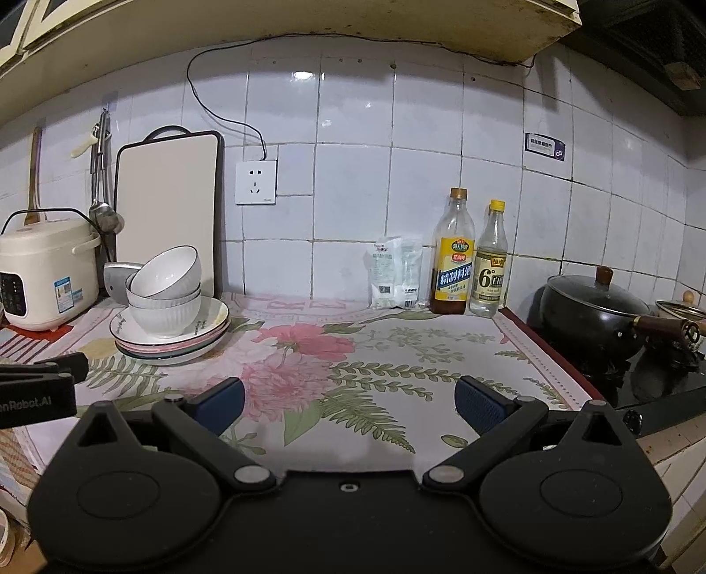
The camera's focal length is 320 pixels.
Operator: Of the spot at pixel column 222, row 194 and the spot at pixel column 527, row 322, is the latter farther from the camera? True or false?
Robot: True.
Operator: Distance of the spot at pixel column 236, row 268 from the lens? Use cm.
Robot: 70.9 cm.
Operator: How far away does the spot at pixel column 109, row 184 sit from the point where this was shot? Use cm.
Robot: 60.7 cm.
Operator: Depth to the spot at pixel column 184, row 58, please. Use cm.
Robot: 52.2 cm.
